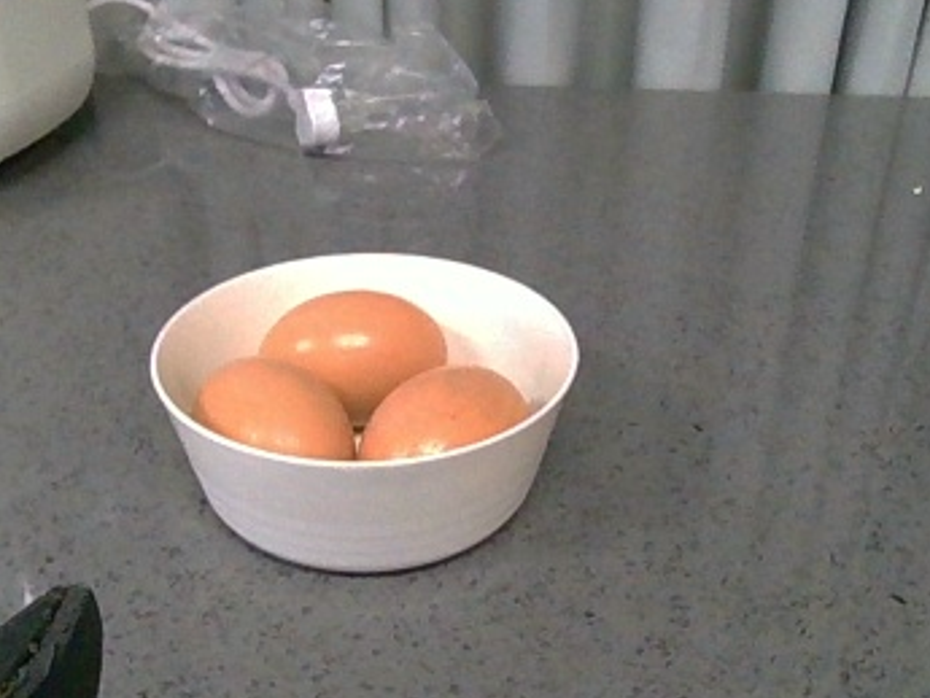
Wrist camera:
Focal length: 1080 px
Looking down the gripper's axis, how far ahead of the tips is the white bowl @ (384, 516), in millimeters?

Approx. 142 millimeters.

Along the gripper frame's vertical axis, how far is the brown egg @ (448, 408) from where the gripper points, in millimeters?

It's 78 millimeters down in the gripper's frame.

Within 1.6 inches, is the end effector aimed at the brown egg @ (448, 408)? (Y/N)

N

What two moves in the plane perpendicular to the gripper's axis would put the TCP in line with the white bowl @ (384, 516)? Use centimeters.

Go 2.0 centimeters left and 9.5 centimeters down.

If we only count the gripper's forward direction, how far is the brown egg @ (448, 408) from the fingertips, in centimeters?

Still 16.6 centimeters.

